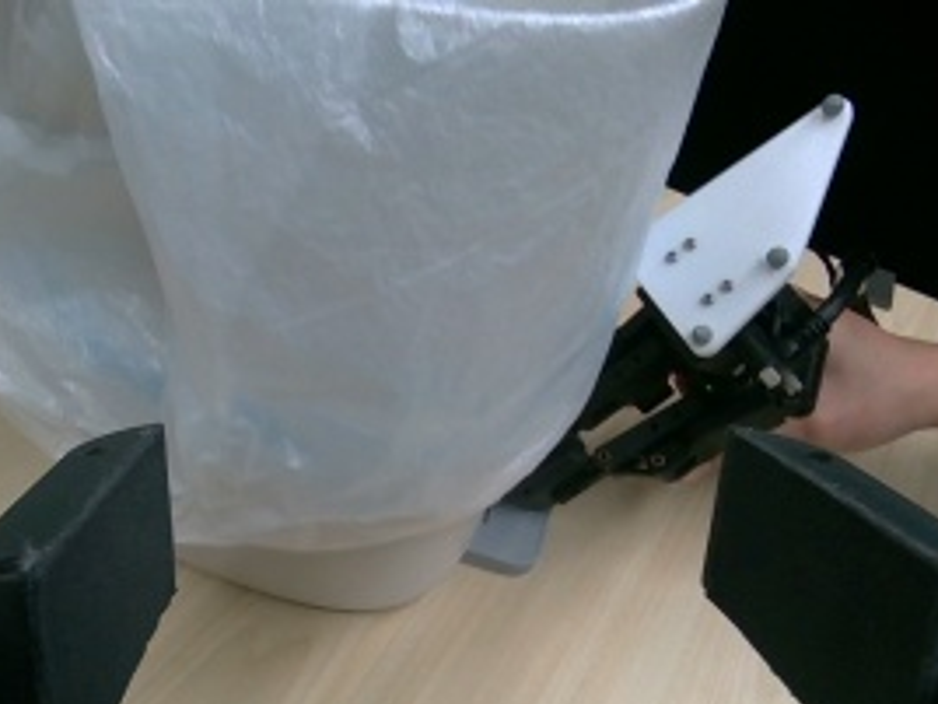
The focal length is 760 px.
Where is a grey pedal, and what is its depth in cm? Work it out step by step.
Location: (509, 534)
Edges: (496, 569), (516, 509)
Size in the image = √((516 − 496)² + (569 − 509)²) = 63 px
True size ≈ 3.0 cm
Depth = focal length × true size ÷ size in the image = 760 × 3.0 ÷ 63 = 36.2 cm
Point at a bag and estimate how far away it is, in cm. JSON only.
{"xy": [369, 246], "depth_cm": 15.1}
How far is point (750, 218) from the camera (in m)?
0.25
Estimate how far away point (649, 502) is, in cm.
37.6
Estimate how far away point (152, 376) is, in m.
0.20
